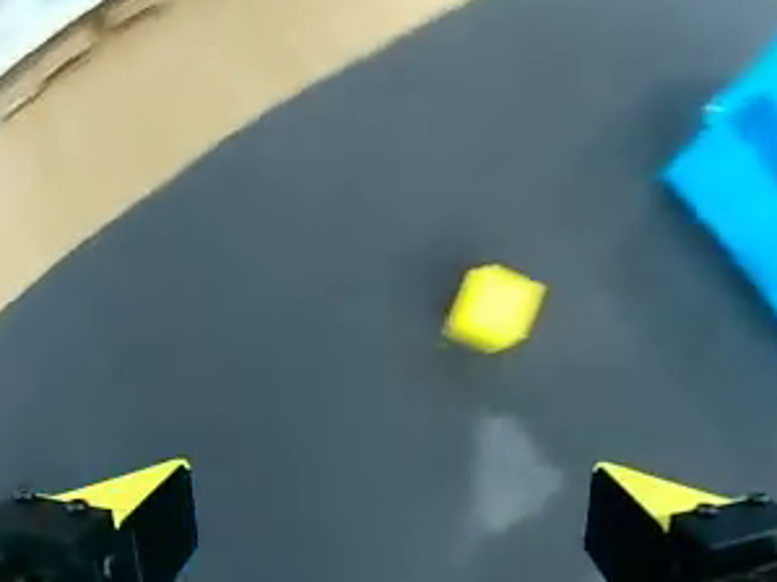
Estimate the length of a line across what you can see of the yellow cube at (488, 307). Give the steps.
Physical size ≈ 4.0 cm
Edges: (459, 295), (531, 325)
Size in pixels = √((531 - 459)² + (325 - 295)²) = 78 px
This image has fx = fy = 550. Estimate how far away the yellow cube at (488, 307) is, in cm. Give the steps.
Distance = focal length · physical size / size in pixels = 550 · 4.0 / 78 = 28.2 cm
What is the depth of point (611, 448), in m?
0.276
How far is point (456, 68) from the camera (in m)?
0.345
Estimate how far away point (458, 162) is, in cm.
32.4
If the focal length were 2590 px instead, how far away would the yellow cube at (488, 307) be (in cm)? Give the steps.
Distance = focal length · physical size / size in pixels = 2590 · 4.0 / 78 = 132.8 cm
